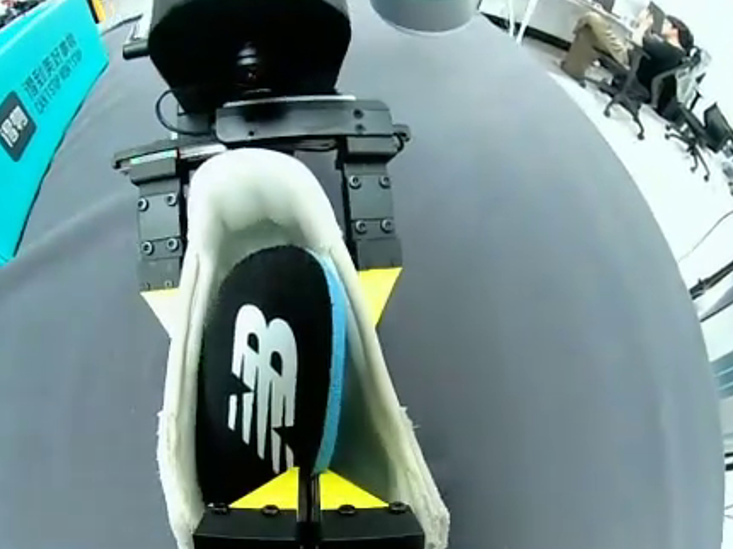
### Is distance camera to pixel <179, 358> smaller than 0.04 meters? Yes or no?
no

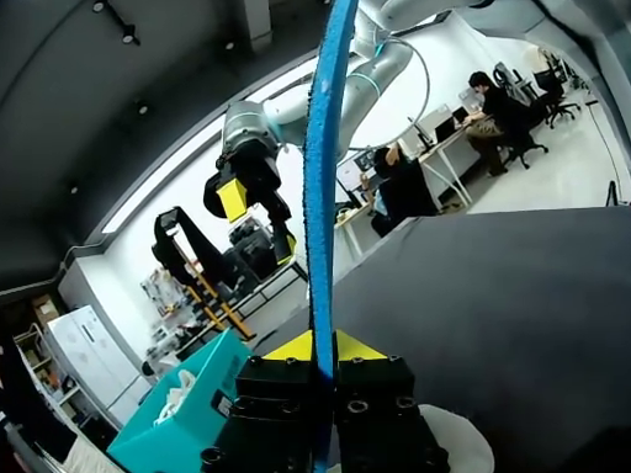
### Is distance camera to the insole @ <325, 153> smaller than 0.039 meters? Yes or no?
no

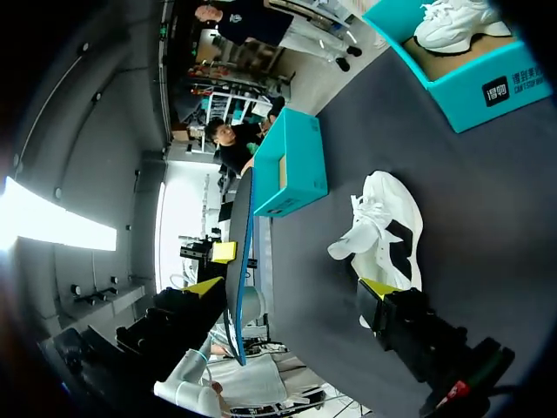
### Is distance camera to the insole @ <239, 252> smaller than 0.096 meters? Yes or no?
no

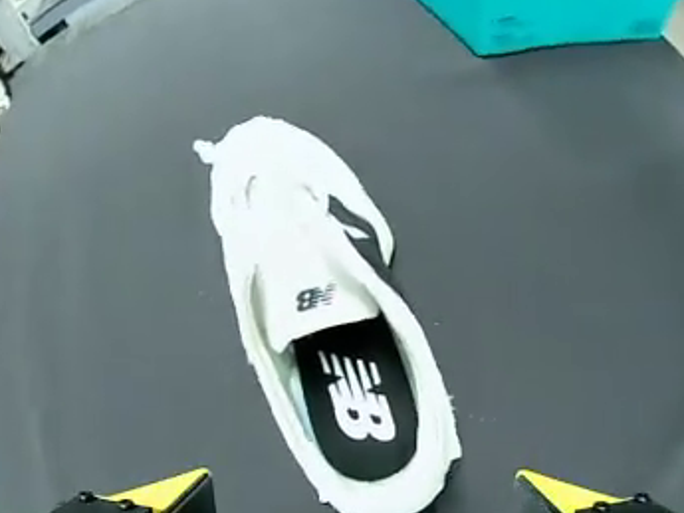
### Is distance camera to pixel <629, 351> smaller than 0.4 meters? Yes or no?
yes

